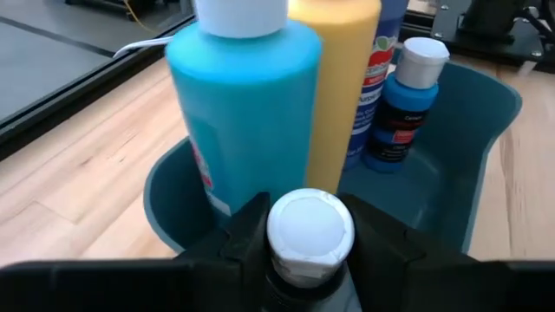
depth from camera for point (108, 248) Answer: Estimated at 0.187 m.
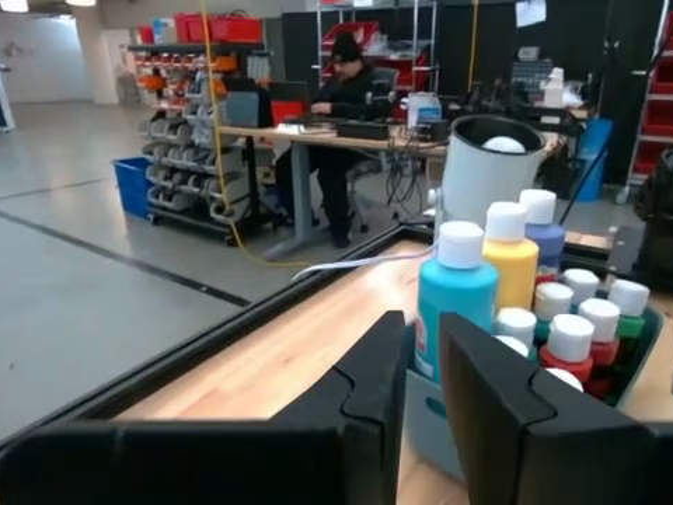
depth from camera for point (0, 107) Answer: Estimated at 5.570 m.
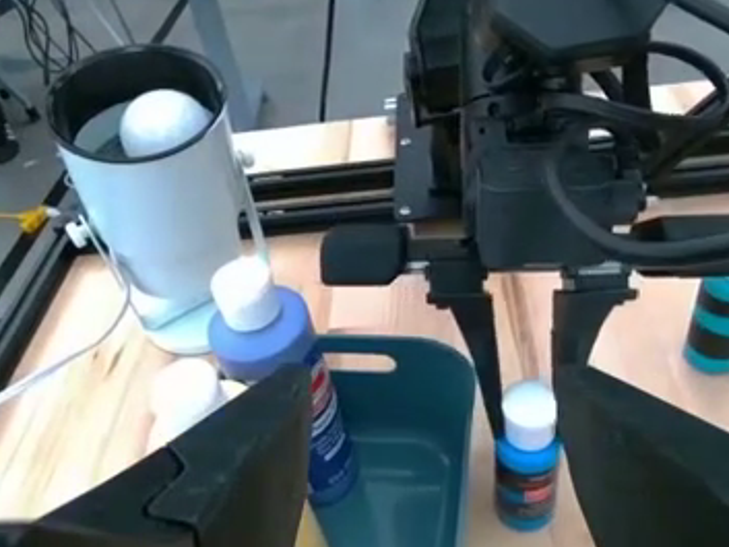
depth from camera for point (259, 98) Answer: Estimated at 2.627 m.
